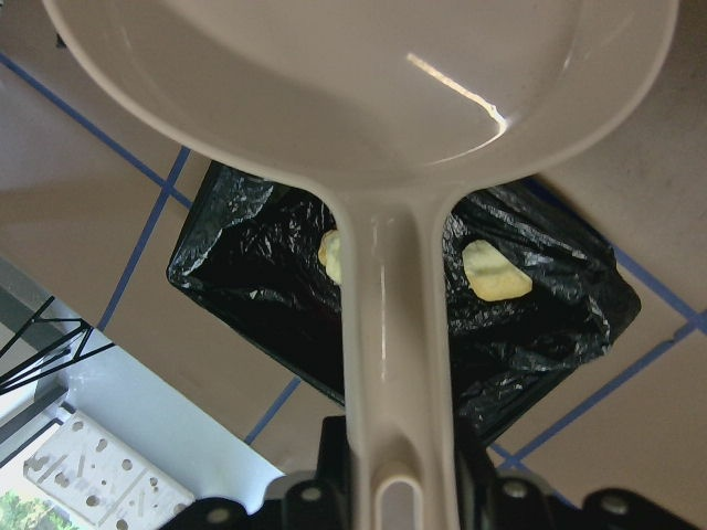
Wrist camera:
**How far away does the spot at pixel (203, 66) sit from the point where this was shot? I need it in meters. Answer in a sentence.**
The spot at pixel (203, 66) sits 0.199 meters from the camera.

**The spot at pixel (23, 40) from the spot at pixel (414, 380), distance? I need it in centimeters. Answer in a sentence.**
The estimated distance from the spot at pixel (414, 380) to the spot at pixel (23, 40) is 59.8 centimeters.

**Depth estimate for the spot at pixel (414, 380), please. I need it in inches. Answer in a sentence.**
Along the camera's viewing axis, the spot at pixel (414, 380) is 5.5 inches out.

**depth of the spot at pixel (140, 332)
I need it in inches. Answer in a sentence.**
The depth of the spot at pixel (140, 332) is 24.7 inches.

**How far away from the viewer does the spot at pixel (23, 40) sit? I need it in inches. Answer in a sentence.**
Looking through the camera, the spot at pixel (23, 40) is about 20.9 inches away.

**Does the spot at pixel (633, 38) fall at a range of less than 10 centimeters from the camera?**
no

